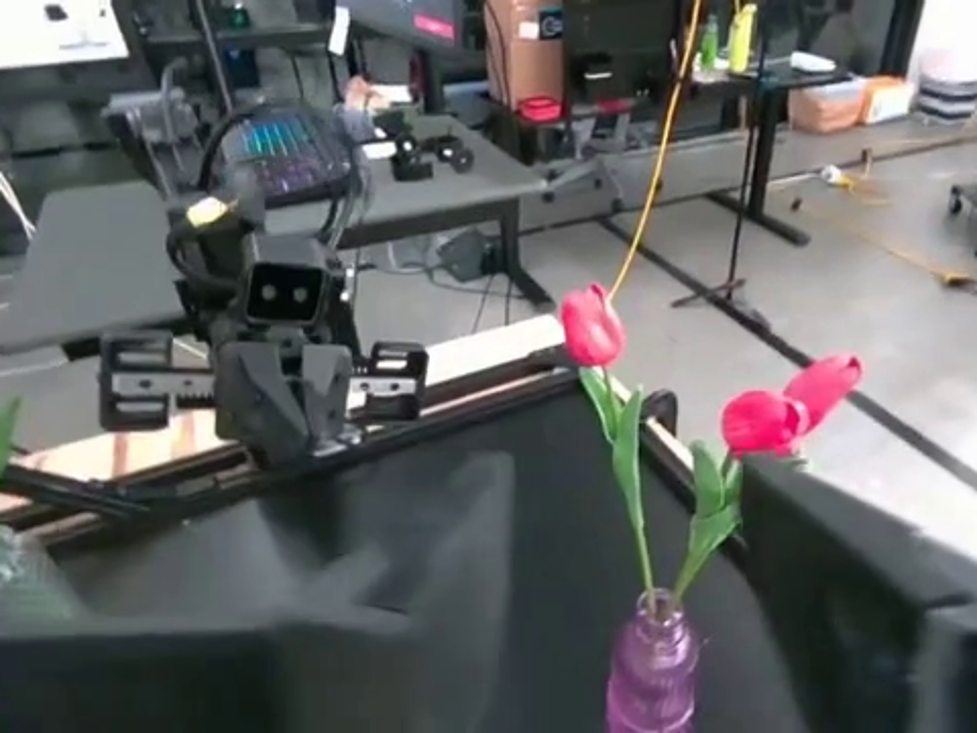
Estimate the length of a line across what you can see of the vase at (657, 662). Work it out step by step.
Real size ~ 5.9 cm
Endpoints: (611, 659), (696, 665)
Size in pixels = sqrt((696 - 611)**2 + (665 - 659)**2) = 85 px
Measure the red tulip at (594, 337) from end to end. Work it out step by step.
Real size ~ 4.8 cm
Endpoints: (572, 293), (608, 364)
Size in pixels = sqrt((608 - 572)**2 + (364 - 293)**2) = 80 px
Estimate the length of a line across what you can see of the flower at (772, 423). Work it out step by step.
Real size ~ 4.0 cm
Endpoints: (721, 423), (807, 423)
Size in pixels = 807 - 721 = 86 px
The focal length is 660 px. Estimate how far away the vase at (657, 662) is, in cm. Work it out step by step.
Distance = focal length * real size / size in pixels = 660 * 5.9 / 85 = 45.8 cm
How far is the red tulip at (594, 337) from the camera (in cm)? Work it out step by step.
Distance = focal length * real size / size in pixels = 660 * 4.8 / 80 = 39.6 cm
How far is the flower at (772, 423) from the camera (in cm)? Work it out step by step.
Distance = focal length * real size / size in pixels = 660 * 4.0 / 86 = 30.7 cm
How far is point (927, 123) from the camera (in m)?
5.090
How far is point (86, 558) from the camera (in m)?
0.631
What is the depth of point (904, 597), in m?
0.062
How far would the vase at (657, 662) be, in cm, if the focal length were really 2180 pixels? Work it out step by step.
Distance = focal length * real size / size in pixels = 2180 * 5.9 / 85 = 151.3 cm
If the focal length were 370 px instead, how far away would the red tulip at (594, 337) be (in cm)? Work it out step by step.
Distance = focal length * real size / size in pixels = 370 * 4.8 / 80 = 22.2 cm
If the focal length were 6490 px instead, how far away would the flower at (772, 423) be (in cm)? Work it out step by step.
Distance = focal length * real size / size in pixels = 6490 * 4.0 / 86 = 301.9 cm
